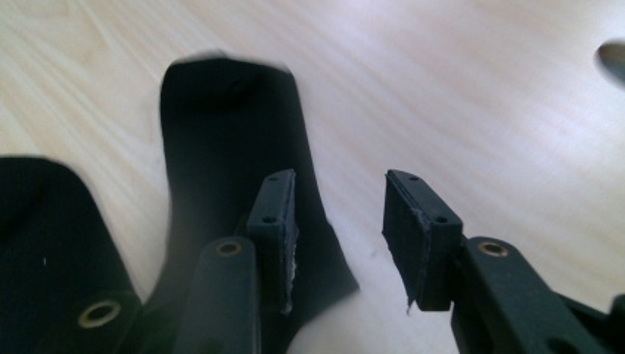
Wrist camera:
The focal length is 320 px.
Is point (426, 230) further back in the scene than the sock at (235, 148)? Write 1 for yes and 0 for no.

0

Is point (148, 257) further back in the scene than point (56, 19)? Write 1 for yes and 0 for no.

0

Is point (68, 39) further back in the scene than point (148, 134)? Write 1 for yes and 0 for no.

1

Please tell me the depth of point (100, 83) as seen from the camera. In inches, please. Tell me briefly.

8.3 inches.

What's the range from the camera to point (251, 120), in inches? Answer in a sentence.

I'd estimate 7.8 inches.

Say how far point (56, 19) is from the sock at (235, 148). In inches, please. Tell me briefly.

Somewhere around 7.2 inches.

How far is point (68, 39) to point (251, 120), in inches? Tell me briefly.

Just about 6.1 inches.

